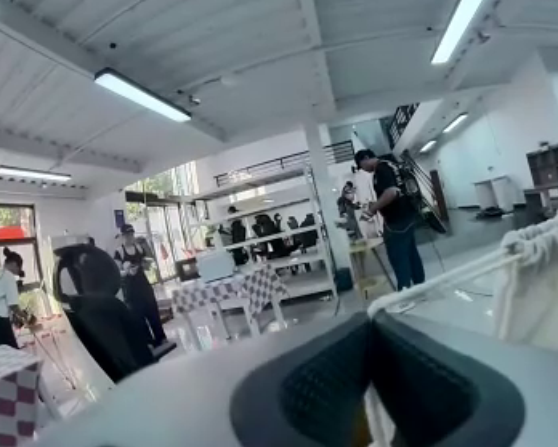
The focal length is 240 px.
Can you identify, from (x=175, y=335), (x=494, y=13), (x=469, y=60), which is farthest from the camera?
(x=175, y=335)

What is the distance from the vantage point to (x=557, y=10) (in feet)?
2.85

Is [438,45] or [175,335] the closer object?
[438,45]

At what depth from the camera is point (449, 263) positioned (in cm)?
289.7

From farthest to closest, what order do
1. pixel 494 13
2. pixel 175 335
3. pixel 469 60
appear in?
pixel 175 335
pixel 469 60
pixel 494 13

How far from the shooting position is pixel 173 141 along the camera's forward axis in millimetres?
3967

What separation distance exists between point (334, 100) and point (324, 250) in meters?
2.30

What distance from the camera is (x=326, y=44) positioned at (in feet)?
6.93

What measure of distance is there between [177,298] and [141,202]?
3921 millimetres

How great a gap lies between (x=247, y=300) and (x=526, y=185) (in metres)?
4.79

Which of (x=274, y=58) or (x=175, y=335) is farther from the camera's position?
(x=175, y=335)

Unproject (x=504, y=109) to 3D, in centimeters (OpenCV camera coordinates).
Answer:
(395.7, -208.6, 279.3)

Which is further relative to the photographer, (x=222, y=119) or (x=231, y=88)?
(x=222, y=119)

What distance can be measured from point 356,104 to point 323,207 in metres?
1.71

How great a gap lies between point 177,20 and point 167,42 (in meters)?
0.28

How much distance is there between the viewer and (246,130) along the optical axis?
3.97 metres

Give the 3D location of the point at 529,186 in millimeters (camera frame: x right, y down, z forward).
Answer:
(4288, -553, 2677)

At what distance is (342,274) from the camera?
11.495 ft

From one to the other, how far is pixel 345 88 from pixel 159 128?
9.056ft

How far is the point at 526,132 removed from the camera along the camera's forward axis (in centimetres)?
241.4

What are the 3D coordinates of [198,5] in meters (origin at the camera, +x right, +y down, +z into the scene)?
(-0.772, -1.620, 1.528)

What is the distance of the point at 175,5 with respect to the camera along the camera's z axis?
4.893 ft

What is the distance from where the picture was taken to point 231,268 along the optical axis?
238.4 cm
